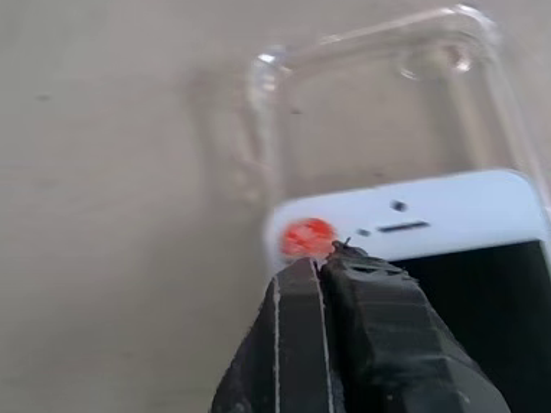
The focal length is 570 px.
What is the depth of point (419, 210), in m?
0.120
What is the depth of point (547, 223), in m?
0.117
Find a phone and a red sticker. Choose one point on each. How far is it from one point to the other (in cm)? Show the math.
Phone: pixel (470, 233), depth ≈ 11.7 cm
Red sticker: pixel (307, 237), depth ≈ 12.2 cm
Offset across the image ≈ 3.3 cm
Depth offset = 12.2 − 11.7 = 0.5 cm
Distance = √(offset across the image² + depth offset²) = √(3.3² + 0.5²) = 3.3 cm
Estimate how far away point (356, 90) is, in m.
0.138
